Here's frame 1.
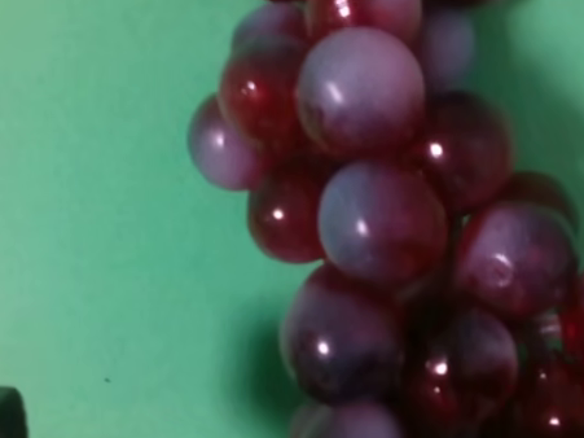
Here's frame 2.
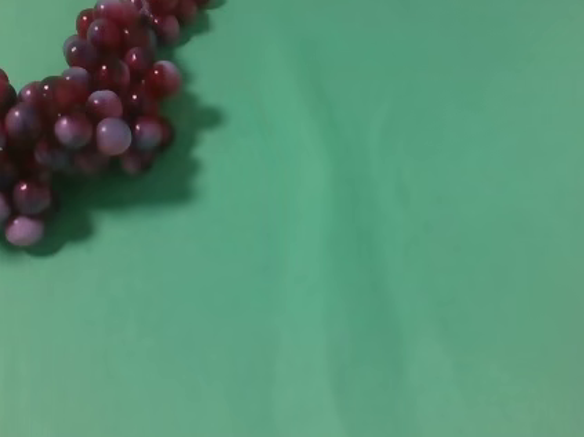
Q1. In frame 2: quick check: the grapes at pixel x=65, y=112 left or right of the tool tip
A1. Going by the photo, left.

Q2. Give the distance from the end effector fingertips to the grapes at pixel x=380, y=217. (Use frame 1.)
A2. 3.4 cm.

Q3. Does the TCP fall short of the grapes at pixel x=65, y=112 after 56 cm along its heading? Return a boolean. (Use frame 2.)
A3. False

